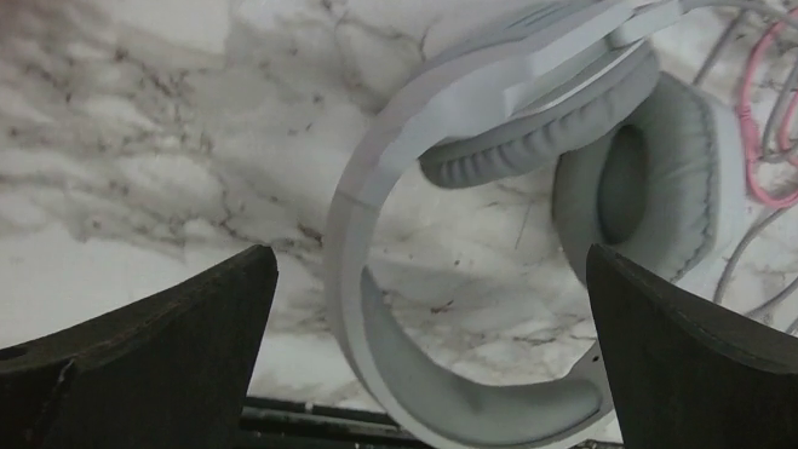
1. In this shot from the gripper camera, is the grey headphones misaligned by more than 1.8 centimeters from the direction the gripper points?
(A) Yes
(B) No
(A) Yes
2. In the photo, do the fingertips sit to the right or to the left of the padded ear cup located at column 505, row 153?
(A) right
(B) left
(B) left
